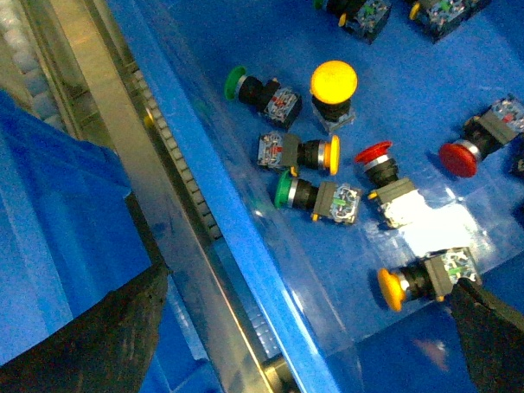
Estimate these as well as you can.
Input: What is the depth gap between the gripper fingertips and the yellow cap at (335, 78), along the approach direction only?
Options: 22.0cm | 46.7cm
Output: 22.0cm
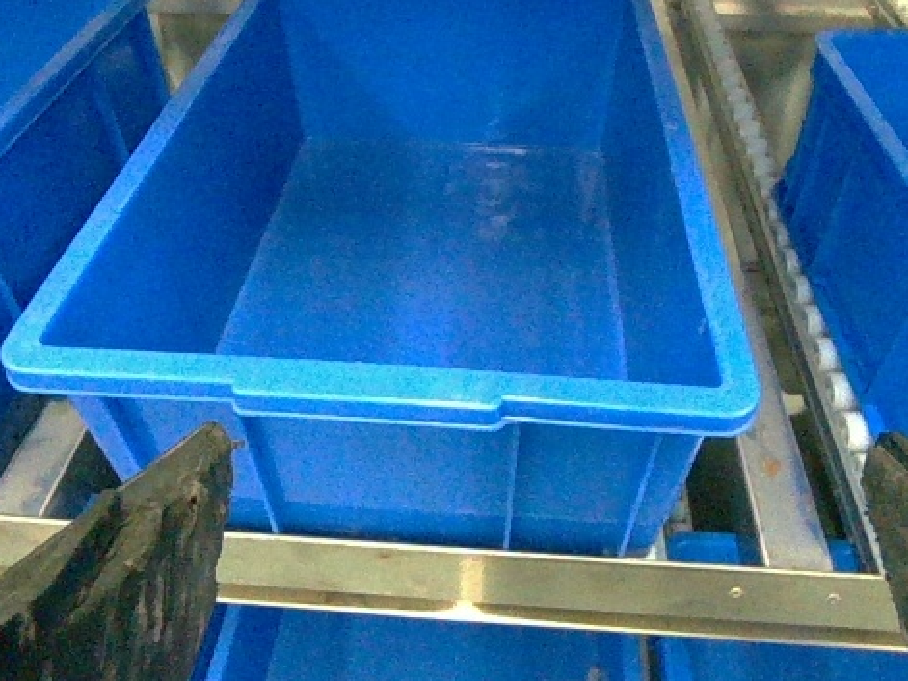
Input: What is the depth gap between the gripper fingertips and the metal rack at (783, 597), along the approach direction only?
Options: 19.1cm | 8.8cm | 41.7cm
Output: 19.1cm
